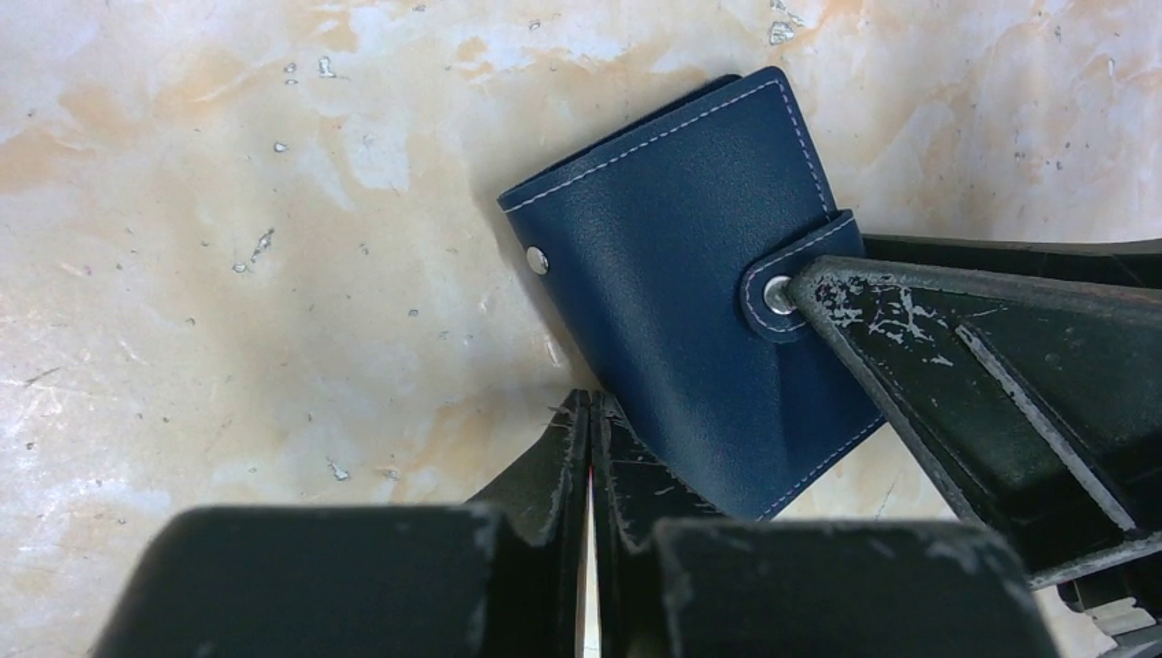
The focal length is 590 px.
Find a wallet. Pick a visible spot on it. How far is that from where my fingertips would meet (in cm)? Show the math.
Where the fingertips would meet: pixel (590, 406), depth ≈ 14.9 cm
Wallet: pixel (676, 220), depth ≈ 13.6 cm
Forward = object depth − fingertip depth = 13.6 − 14.9 = -1.3 cm
Right of the fingertips ≈ 2.0 cm
Down from the fingertips ≈ -4.4 cm
Straight-line distance = √(forward² + right² + down²) = √((-1.3)² + 2.0² + (-4.4)²) = 5.0 cm
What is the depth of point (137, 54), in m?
0.110
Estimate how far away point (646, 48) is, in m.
0.145
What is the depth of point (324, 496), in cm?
13.5
